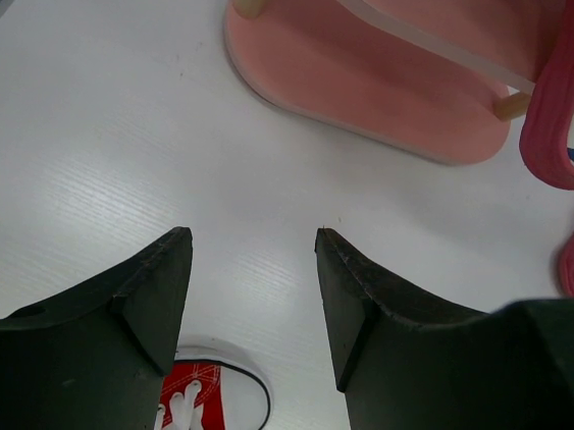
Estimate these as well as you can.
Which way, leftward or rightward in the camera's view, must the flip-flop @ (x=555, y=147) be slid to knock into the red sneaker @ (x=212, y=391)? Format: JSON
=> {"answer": "leftward"}
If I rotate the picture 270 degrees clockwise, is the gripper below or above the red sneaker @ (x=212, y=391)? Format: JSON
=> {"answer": "above"}
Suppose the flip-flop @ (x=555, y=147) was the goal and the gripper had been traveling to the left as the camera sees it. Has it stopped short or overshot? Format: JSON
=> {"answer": "overshot"}
